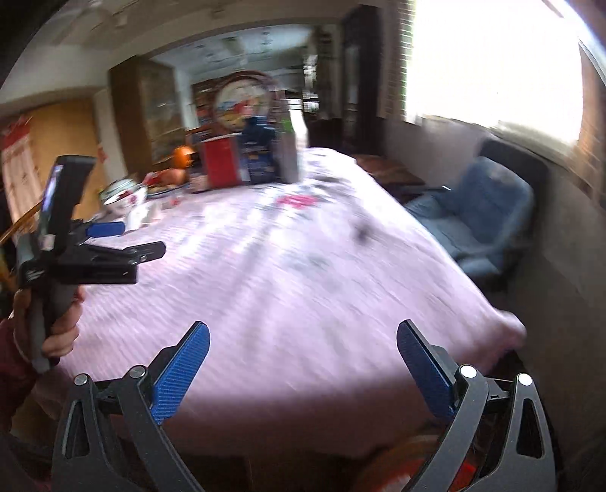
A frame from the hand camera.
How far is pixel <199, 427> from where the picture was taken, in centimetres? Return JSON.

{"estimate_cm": 14.5}

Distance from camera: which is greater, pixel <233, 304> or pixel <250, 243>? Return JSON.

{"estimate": "pixel <250, 243>"}

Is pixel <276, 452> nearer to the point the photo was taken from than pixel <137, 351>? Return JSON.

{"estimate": true}

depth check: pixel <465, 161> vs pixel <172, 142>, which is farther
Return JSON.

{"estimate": "pixel <172, 142>"}

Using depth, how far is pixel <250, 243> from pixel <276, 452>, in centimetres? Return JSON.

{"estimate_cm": 27.3}

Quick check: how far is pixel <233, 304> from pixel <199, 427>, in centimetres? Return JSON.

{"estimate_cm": 13.5}

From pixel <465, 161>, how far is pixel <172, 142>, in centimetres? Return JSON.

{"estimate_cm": 325.7}

